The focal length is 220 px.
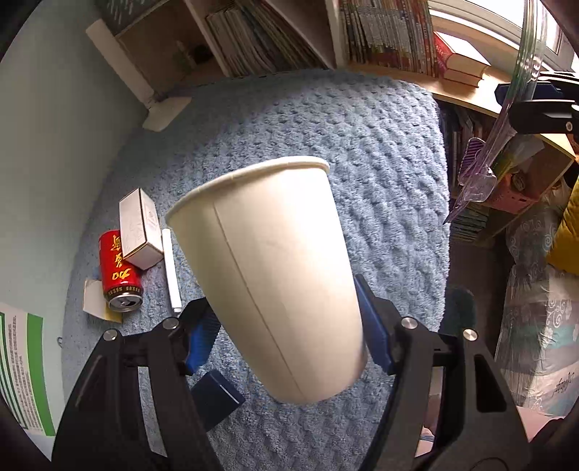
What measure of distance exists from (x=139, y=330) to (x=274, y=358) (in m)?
0.243

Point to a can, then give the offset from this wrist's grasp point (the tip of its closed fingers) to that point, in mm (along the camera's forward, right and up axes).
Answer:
(119, 275), offset (77, -202, -20)

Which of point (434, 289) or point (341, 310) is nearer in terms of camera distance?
point (341, 310)

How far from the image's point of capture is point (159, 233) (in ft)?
0.835

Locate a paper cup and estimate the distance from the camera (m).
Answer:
(267,275), 0.069 m

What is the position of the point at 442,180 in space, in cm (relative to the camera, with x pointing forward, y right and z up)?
(21.1, 18.2, 5.9)

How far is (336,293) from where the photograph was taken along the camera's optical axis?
0.079m

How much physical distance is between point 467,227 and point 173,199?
3.270ft

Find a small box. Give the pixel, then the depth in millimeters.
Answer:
[139,226], 221 millimeters

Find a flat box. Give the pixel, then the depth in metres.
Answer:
(216,398), 0.156 metres

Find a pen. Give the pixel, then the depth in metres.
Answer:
(169, 268), 0.232 metres

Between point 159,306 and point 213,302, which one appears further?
point 159,306

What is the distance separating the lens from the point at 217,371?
17.3 centimetres

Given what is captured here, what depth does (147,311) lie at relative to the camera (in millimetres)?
221

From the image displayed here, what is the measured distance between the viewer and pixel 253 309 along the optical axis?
71 millimetres

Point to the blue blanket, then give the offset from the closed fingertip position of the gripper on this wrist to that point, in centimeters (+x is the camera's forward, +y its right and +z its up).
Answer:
(380,152), offset (10.8, 11.1, 12.7)

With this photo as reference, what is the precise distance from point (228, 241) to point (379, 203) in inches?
7.41

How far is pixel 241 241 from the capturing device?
67 millimetres

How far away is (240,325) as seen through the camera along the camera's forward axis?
7.5cm

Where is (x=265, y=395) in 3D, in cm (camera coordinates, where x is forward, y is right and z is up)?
(16.3, -2.1, -15.3)

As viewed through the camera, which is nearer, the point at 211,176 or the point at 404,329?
the point at 404,329

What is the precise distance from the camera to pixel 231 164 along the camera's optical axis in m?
0.278

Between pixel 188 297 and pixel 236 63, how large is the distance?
46.3 cm
